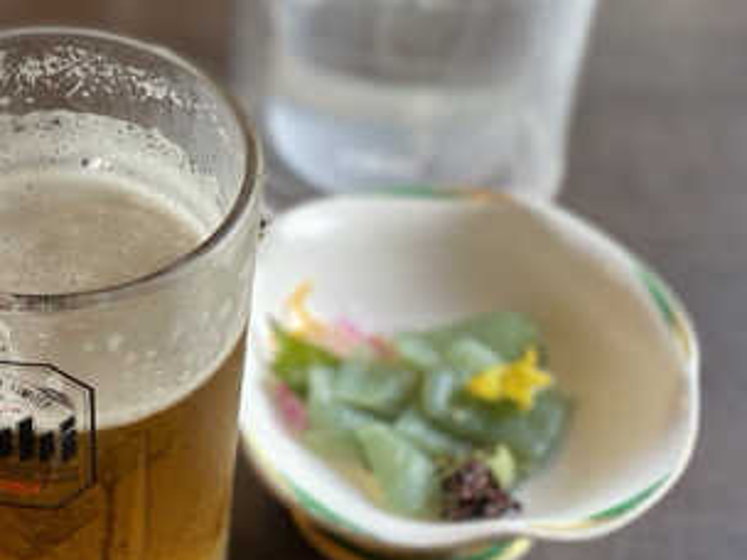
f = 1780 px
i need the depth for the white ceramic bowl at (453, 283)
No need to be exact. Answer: approx. 0.49 metres
